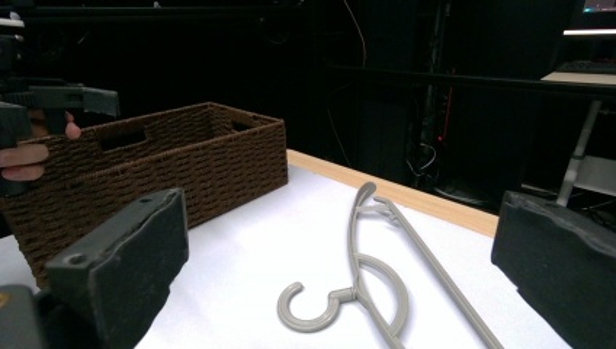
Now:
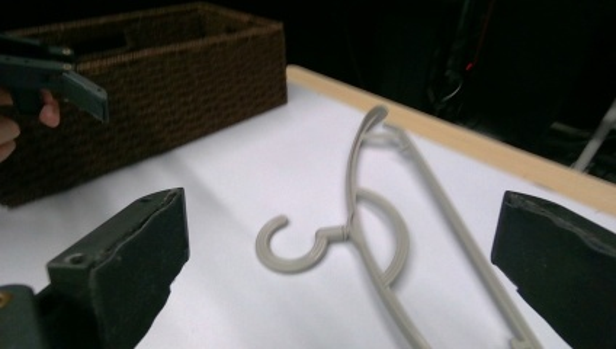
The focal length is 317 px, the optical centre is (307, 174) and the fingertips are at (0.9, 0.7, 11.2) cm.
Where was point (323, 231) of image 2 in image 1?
[334, 293]
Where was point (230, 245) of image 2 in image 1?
[253, 310]
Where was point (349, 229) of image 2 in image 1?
[356, 290]
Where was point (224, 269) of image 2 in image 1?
[251, 332]
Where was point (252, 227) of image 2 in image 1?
[270, 295]
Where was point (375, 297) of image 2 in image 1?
[385, 347]
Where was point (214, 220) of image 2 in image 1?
[235, 290]
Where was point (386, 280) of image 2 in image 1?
[393, 331]
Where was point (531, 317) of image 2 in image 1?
out of view
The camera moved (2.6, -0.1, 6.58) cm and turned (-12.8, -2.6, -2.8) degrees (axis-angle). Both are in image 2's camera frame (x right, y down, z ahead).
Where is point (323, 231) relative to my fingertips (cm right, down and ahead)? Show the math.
In image 1: (334, 293)
Lens distortion: small
With the camera's turn undone = (334, 293) rotated by (12.8, 2.6, 2.8) degrees = (343, 219)
Parallax in x = 343 - 323 = 20 px
Pixels from centre = 343 - 307 = 36 px
Depth = (focal length * move right - pixels from centre * move ahead) / parallax = (317 * 2.6 - 36 * 6.58) / 20 = (824.2 - 236.88) / 20 = 587.32 / 20 = 29.4 cm
Right of the camera = (x - centre x) * depth / focal length = (323 - 307) * 29.4 / 317 = 1.5 cm
Down from the camera = (y - centre y) * depth / focal length = (231 - 174) * 29.4 / 317 = 5.3 cm
Offset = (right, down, depth) - fingertips = (1.5, 5.3, 29.4) - (0.9, 0.7, 11.2) = (0.6, 4.6, 18.2) cm
Between the fingers? no
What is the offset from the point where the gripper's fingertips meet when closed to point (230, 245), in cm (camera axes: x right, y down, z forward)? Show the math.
In image 1: (253, 310)
Lens distortion: small
With the camera's turn undone = (253, 310) rotated by (12.8, 2.6, 2.8) degrees = (266, 230)
Parallax in x = 266 - 230 = 36 px
Pixels from centre = 266 - 307 = -41 px
Depth = (focal length * move right - pixels from centre * move ahead) / parallax = (317 * 2.6 - (-41) * 6.58) / 36 = (824.2 - (-269.78)) / 36 = 1093.98 / 36 = 30.4 cm
Right of the camera = (x - centre x) * depth / focal length = (230 - 307) * 30.4 / 317 = -7.4 cm
Down from the camera = (y - centre y) * depth / focal length = (245 - 174) * 30.4 / 317 = 6.8 cm
Offset = (right, down, depth) - fingertips = (-7.4, 6.8, 30.4) - (0.9, 0.7, 11.2) = (-8.3, 6.1, 19.2) cm
Between the fingers? no
